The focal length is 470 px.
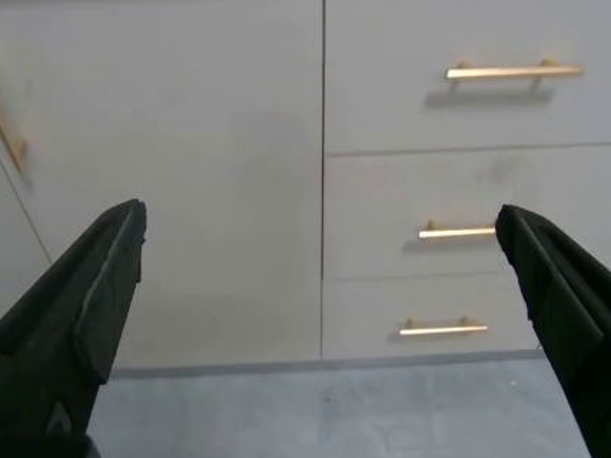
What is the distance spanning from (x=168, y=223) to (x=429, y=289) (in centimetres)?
39.7

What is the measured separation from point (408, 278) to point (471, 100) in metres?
0.280

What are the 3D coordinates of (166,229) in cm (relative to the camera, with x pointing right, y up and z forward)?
(-18.3, -0.1, 61.7)

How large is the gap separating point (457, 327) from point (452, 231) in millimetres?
222

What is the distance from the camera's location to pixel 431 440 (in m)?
0.826

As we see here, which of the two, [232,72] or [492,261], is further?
[492,261]

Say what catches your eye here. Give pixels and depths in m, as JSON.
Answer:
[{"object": "drawers", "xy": [492, 115], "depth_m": 0.533}]

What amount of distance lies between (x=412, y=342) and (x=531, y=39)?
50.5cm

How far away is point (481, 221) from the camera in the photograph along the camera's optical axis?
635 millimetres

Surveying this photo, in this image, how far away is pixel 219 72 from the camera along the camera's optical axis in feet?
1.577

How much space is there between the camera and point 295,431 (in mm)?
835

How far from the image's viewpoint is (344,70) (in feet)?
1.601

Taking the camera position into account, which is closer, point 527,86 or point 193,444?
point 527,86

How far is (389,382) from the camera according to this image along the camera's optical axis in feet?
2.908

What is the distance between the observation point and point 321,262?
667 millimetres

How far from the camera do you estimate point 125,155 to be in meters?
0.540

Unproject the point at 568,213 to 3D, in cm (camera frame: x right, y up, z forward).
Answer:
(35.4, 2.0, 64.1)
